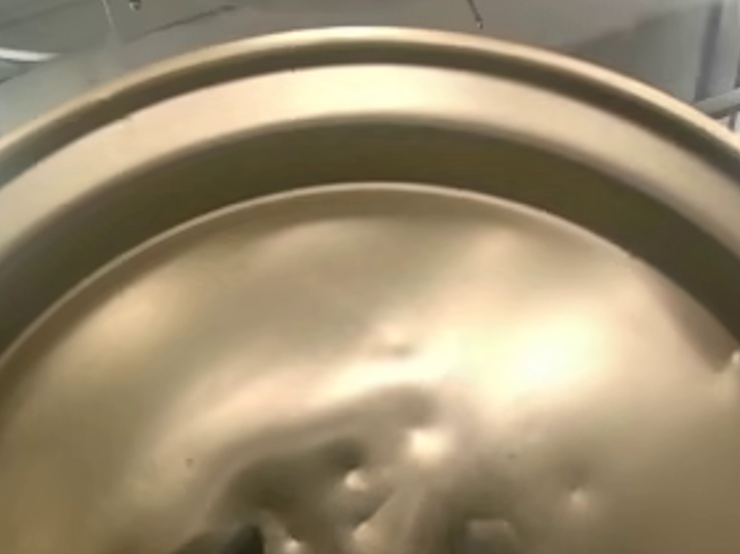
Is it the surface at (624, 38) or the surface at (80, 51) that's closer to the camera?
the surface at (624, 38)
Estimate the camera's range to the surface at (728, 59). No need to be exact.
2.1 m
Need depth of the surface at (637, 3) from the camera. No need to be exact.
1.9 m
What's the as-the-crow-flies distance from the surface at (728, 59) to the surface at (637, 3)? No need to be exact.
0.3 m
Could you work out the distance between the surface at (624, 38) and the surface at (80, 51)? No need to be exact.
1.3 m
